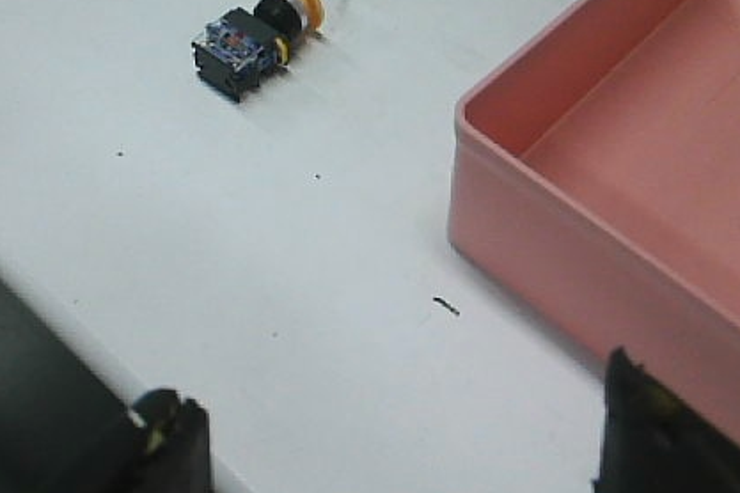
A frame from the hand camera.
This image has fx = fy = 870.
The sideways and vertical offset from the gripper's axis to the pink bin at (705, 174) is 17.6 centimetres to the right and 8.6 centimetres down.
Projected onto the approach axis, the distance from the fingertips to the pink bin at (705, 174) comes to 37.5 centimetres.
